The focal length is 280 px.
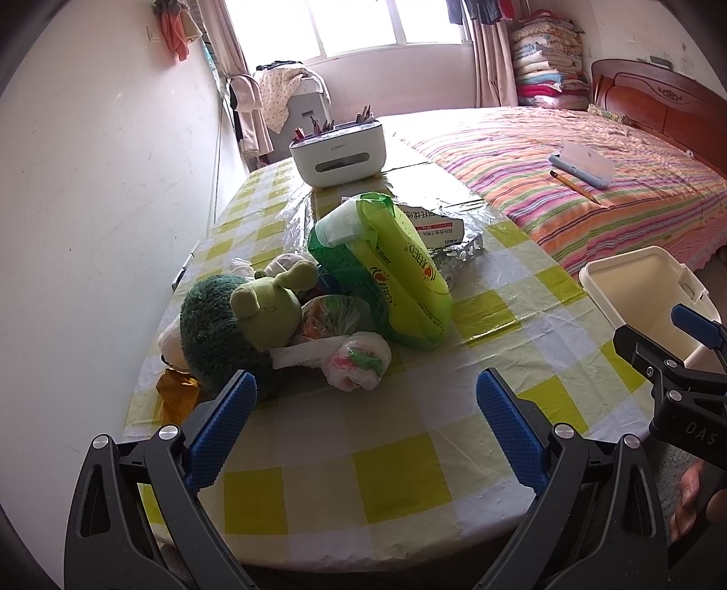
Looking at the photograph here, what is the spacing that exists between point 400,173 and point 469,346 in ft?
1.543

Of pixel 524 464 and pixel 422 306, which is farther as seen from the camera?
pixel 422 306

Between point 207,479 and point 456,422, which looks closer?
point 207,479

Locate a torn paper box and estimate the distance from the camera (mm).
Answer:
(432,225), 280 mm

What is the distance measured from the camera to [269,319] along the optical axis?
19.5cm

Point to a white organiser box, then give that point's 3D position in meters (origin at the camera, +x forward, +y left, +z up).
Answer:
(339, 152), at (0.509, 0.052, 0.293)

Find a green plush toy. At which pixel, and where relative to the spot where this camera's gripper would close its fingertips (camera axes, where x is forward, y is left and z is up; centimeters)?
[246,318], offset (5.5, 8.4, 2.0)

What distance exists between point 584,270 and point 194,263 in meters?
0.632

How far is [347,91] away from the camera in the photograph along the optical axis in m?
2.094

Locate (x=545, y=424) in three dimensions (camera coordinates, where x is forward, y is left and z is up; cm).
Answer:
(6.9, -5.8, -4.0)

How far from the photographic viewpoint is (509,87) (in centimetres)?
186.1

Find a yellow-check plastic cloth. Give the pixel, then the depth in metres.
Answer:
[400, 463], 0.167 metres

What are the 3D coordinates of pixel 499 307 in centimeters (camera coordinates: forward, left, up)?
(24.7, -12.9, -0.9)

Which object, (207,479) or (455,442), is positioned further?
(455,442)

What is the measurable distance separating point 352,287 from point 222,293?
116 mm

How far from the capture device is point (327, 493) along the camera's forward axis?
0.159 meters

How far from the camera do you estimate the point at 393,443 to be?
0.179 meters

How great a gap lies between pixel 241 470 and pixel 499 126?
45.18 inches

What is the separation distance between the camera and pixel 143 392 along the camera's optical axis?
25.7 cm

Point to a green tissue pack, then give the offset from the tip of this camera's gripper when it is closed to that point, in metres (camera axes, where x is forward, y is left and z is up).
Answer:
[395,277], offset (0.070, -0.022, 0.050)

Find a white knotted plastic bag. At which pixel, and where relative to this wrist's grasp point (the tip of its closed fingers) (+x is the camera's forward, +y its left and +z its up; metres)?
(359,366), offset (0.046, 0.003, -0.009)

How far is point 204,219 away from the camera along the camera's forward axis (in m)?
0.926

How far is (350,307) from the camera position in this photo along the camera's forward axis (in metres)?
0.232
